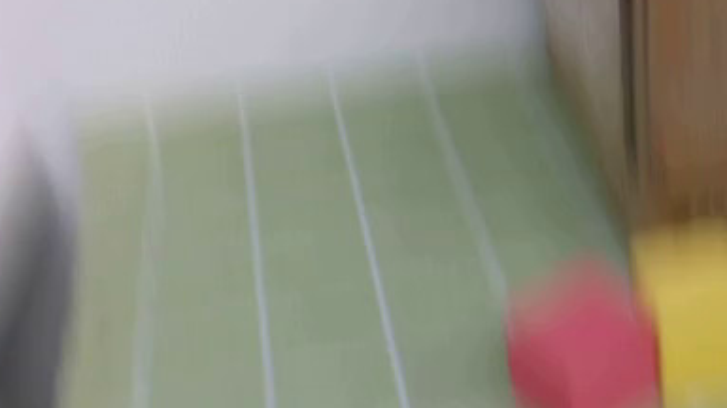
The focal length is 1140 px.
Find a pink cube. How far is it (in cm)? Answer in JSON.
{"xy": [580, 335], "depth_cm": 38.3}
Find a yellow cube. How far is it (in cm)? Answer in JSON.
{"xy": [693, 272], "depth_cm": 40.4}
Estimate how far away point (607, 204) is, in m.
0.519
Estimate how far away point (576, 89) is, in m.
0.545
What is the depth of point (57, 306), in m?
0.692
